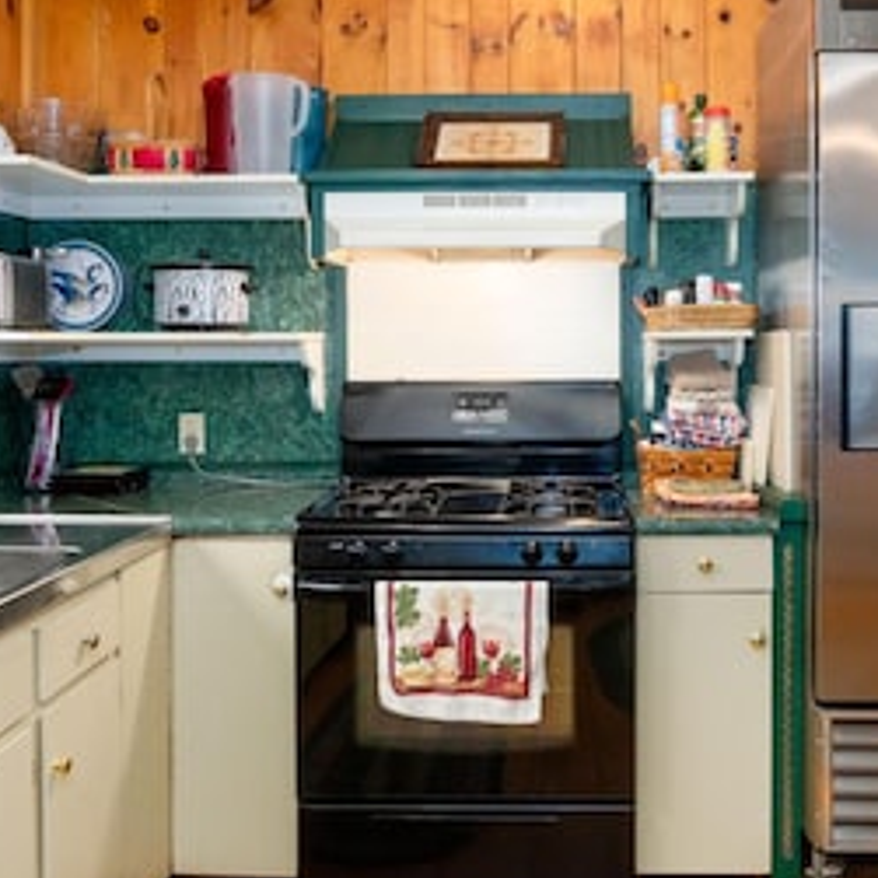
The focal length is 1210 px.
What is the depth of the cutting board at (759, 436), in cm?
310.4
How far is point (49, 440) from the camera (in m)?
3.15
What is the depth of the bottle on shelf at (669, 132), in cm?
311.5
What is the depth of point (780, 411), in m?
2.93
